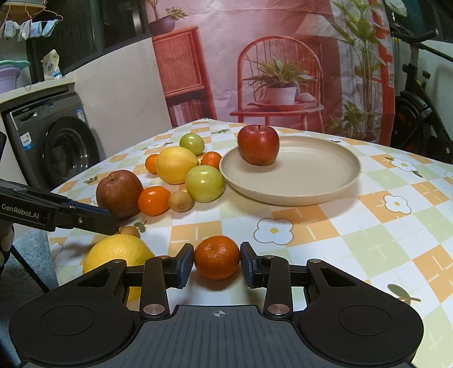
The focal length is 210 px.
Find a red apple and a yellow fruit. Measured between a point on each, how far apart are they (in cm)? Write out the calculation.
Red apple: pixel (258, 142), depth ≈ 28.4 cm
Yellow fruit: pixel (175, 161), depth ≈ 29.0 cm
Difference across the image ≈ 11.9 cm
Depth difference = 29.0 - 28.4 = 0.6 cm
Straight-line distance = √(difference across the image² + depth difference²) = √(11.9² + 0.6²) = 11.9 cm
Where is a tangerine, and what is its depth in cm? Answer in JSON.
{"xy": [216, 257], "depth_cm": 15.0}
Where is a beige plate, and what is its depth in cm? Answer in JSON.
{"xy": [312, 170], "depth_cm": 27.7}
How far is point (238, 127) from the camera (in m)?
0.548
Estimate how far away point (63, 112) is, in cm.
91.9
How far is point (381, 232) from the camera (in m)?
0.161
